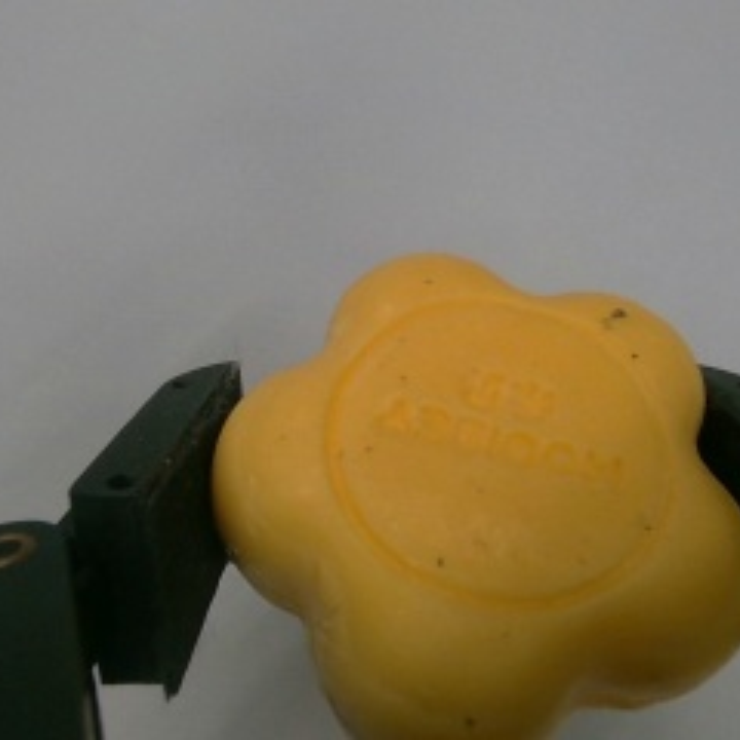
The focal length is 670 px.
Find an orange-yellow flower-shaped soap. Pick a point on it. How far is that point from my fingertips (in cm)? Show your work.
Where the fingertips would meet: at (442, 414), depth ≈ 11.4 cm
Orange-yellow flower-shaped soap: at (473, 504), depth ≈ 6.7 cm
Ahead = object depth - fingertip depth = 6.7 - 11.4 = -4.7 cm
Right of the fingertips ≈ -0.1 cm
Down from the fingertips ≈ 0.6 cm
Distance = √(ahead² + right² + down²) = √((-4.7)² + (-0.1)² + 0.6²) = 4.7 cm
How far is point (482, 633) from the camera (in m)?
0.06
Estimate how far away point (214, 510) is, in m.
0.08
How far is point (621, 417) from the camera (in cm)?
7.2
